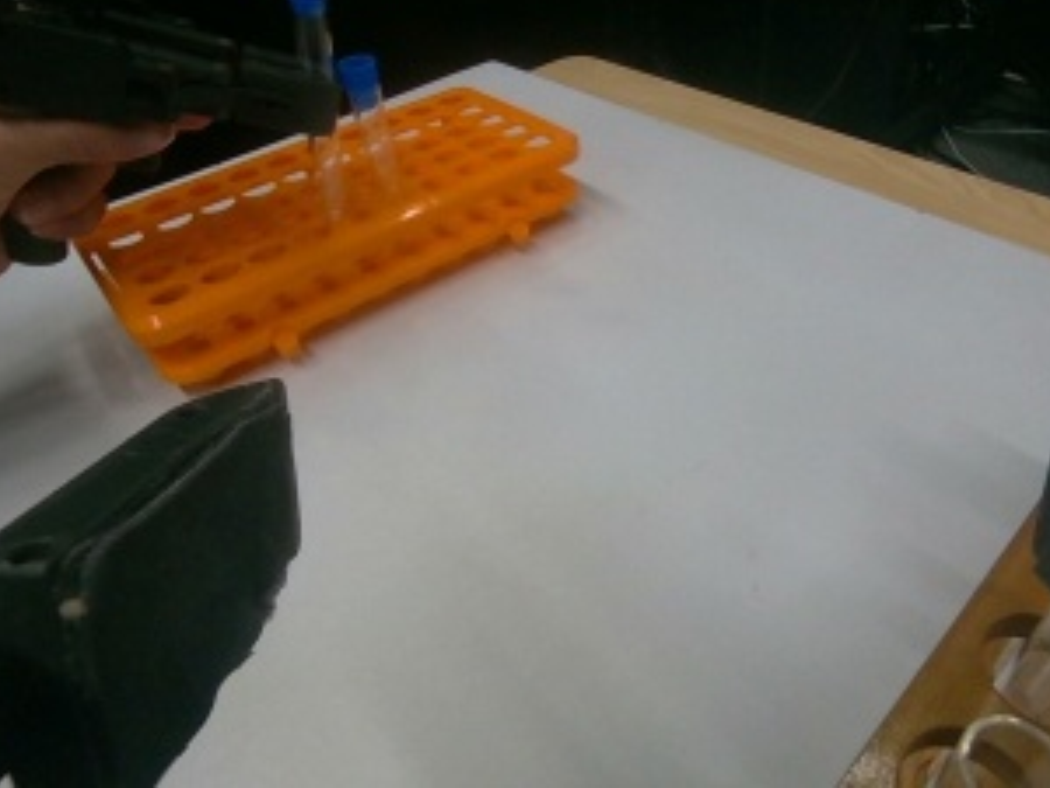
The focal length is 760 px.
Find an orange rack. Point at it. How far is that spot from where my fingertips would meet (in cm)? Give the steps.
Where the fingertips would meet: at (646, 411), depth ≈ 11.2 cm
Orange rack: at (225, 264), depth ≈ 34.5 cm
Ahead = object depth - fingertip depth = 34.5 - 11.2 = 23.3 cm
Right of the fingertips ≈ -17.3 cm
Down from the fingertips ≈ -5.3 cm
Distance = √(ahead² + right² + down²) = √(23.3² + (-17.3)² + (-5.3)²) = 29.5 cm
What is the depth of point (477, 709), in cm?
22.9
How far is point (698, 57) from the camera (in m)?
1.626
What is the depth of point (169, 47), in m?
0.306
